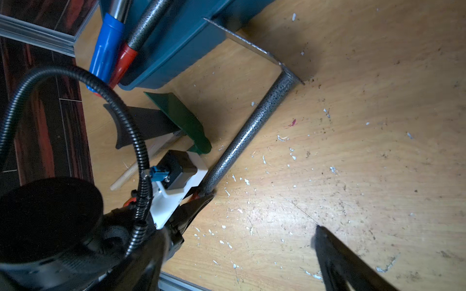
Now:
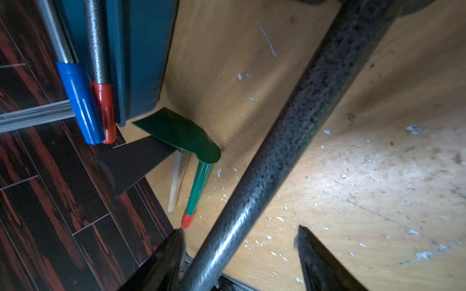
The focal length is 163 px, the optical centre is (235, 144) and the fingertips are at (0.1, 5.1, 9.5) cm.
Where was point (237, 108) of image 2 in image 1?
[240, 121]
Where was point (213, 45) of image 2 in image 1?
[242, 76]
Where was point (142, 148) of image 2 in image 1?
[144, 116]
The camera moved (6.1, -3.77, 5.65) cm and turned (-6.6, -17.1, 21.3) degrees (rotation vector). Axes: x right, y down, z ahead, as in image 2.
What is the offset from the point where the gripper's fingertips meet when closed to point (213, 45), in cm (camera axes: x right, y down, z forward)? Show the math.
Match in image 1: (242, 76)
Lens distortion: small
Without the rotation = (242, 76) rotated by (6.6, 17.1, -21.3) degrees = (261, 43)
Disparity in x = 261 - 213 = 48 px
Pixels from centre = 261 - 235 = 26 px
Depth = (focal length * move right - pixels from centre * move ahead) / disparity = (163 * 6.1 - 26 * 5.65) / 48 = (994.3 - 146.9) / 48 = 847.4 / 48 = 17.7 cm
Right of the camera: about -2.4 cm
Down from the camera: about -10.0 cm
From the fingertips = (right, down, depth) - fingertips = (-2.4, -10.0, 17.7) - (0.1, 5.1, 9.5) = (-2.5, -15.1, 8.2) cm
Between the fingers? no
